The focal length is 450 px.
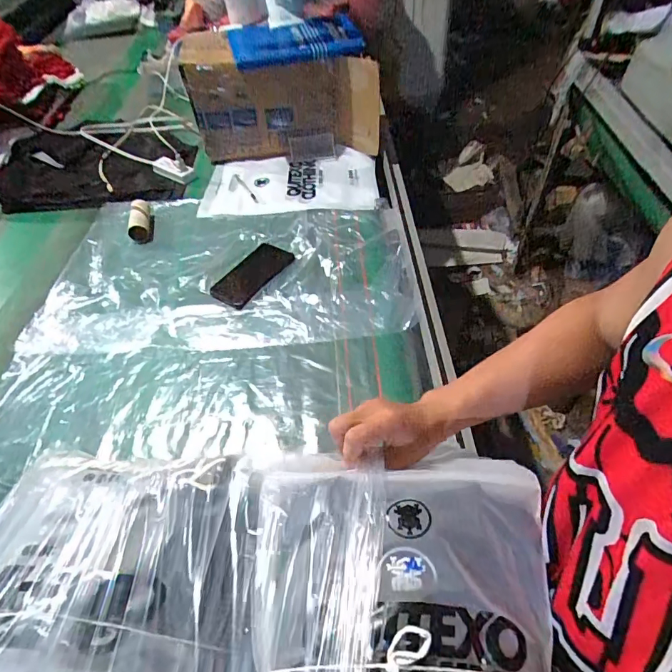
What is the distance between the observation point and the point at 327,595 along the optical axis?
1.082 ft

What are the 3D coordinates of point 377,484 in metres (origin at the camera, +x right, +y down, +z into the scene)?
(0.037, 0.132, 0.397)

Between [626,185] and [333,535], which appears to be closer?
[333,535]

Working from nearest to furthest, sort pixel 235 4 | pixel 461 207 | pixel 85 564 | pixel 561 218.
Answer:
pixel 85 564, pixel 235 4, pixel 561 218, pixel 461 207

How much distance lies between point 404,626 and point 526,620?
0.314 ft

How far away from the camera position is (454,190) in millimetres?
2477

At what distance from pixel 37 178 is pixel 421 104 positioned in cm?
139.5

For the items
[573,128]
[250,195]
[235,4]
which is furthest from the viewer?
[573,128]

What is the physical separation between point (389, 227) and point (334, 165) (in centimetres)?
29.3

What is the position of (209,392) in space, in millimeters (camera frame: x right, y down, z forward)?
(-196, 88, 688)

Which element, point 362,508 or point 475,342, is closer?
point 362,508

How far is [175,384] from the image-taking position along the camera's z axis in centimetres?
70.3

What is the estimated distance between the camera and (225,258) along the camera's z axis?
0.881 m

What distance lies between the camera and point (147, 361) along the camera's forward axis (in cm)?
73.3

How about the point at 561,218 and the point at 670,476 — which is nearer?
the point at 670,476

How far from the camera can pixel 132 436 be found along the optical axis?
0.647 m

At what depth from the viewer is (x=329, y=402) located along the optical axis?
649 millimetres

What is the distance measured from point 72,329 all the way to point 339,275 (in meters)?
0.489

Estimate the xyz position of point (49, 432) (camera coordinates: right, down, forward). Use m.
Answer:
(-0.429, 0.145, 0.667)

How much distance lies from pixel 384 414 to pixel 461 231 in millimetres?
2081

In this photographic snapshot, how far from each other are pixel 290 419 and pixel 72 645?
36.4cm

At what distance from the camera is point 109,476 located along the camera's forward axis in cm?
41.8

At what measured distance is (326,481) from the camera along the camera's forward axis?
15.74 inches
